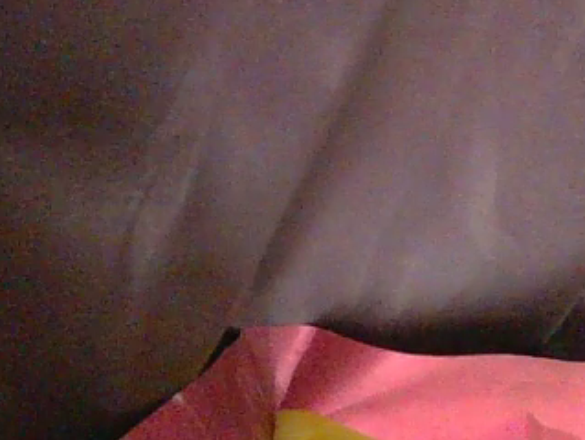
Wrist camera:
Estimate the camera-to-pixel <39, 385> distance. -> Approx. 0.077 meters.
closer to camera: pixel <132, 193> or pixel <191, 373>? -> Pixel <132, 193>.
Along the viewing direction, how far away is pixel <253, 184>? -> Approx. 0.085 meters.
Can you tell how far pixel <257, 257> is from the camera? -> Approx. 0.092 meters.
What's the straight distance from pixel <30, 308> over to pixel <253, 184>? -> Approx. 0.029 meters.
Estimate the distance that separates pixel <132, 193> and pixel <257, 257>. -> Approx. 0.023 meters.
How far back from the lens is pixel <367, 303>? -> Approx. 0.113 meters.
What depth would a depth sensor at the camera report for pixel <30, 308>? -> Approx. 0.072 meters.
